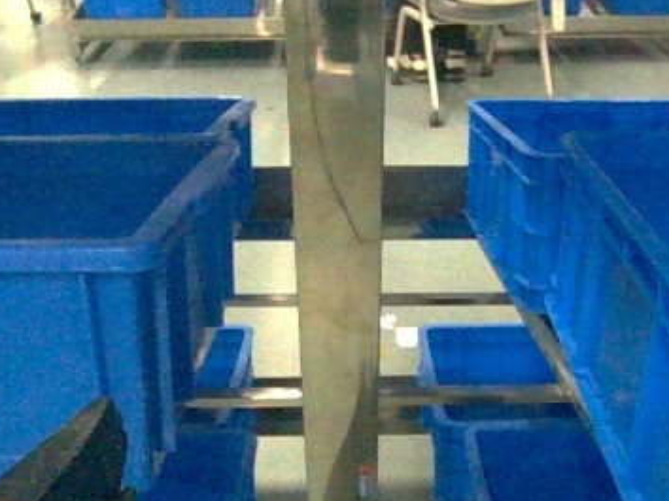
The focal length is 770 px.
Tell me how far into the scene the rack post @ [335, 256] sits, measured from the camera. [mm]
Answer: 329 millimeters
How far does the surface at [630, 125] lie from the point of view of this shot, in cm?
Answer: 109.8 centimeters
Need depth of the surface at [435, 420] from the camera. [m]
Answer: 1.051 meters
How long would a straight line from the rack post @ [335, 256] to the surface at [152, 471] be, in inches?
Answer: 10.0 inches
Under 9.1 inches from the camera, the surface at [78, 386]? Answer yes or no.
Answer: no
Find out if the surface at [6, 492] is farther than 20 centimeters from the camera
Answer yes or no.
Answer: no
